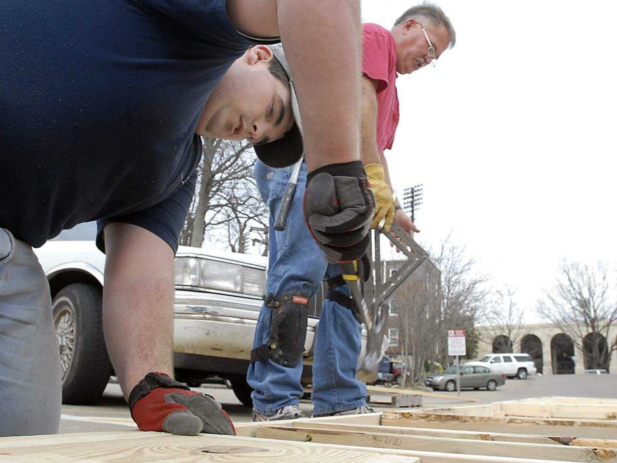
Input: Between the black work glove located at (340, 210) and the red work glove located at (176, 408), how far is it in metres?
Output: Around 0.45 meters.
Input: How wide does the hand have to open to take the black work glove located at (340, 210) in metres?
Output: Around 0.12 meters.
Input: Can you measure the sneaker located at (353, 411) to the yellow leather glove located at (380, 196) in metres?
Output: Around 0.79 meters.
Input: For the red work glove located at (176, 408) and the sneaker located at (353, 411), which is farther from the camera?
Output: The sneaker.
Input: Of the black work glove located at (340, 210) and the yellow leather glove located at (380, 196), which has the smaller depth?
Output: The black work glove.
